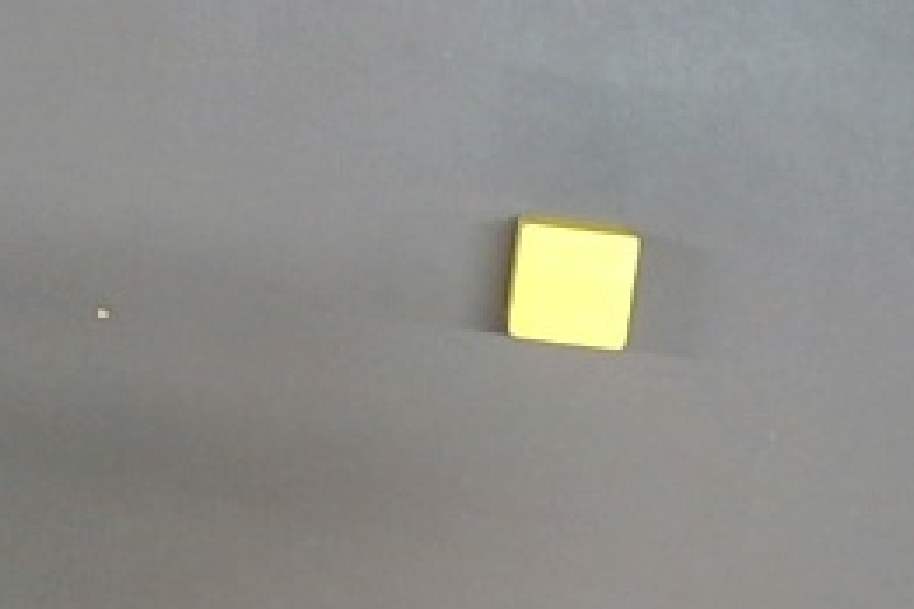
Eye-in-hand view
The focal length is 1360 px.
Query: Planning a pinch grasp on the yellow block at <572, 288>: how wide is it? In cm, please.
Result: 5.4 cm
